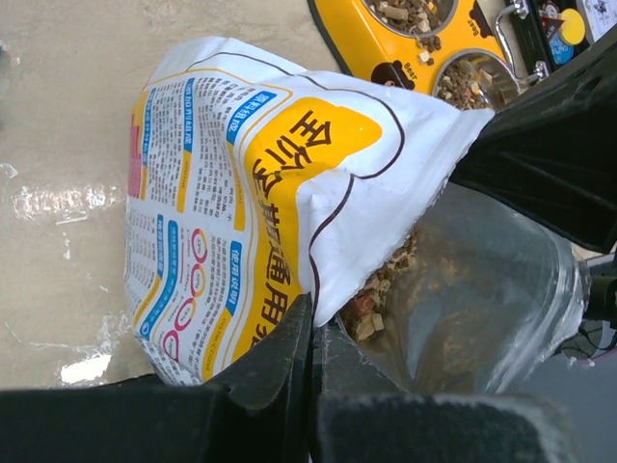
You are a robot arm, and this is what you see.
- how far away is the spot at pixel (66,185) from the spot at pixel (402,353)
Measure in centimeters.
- Approx. 33.7 cm.
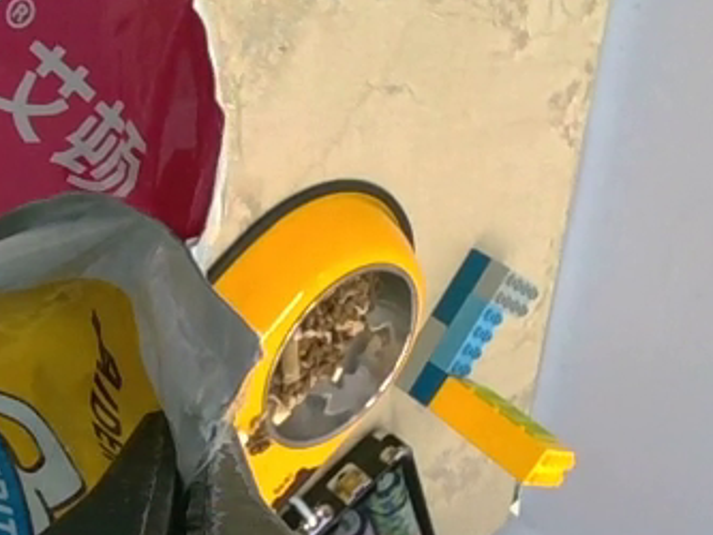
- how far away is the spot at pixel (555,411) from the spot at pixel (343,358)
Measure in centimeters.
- Approx. 46.2 cm.
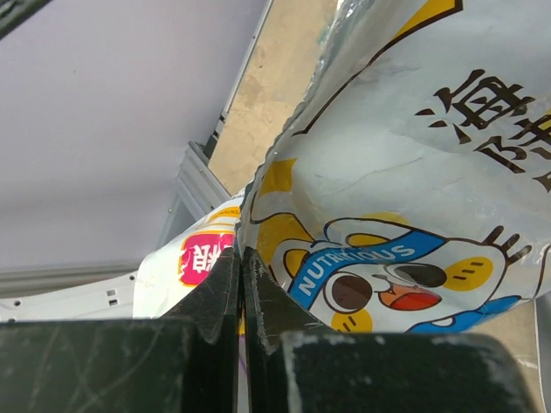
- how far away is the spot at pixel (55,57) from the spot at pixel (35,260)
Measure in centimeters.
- Approx. 37.5 cm.
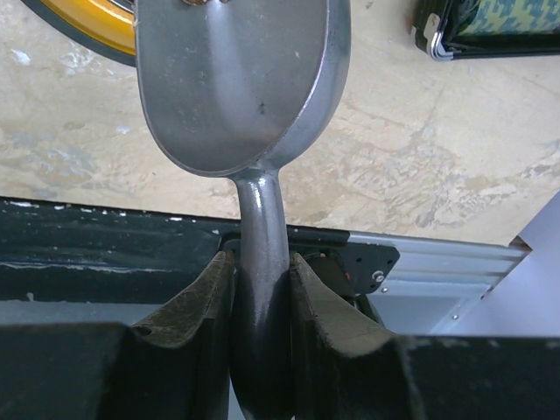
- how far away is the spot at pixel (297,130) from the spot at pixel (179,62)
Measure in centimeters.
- Approx. 6.6 cm.
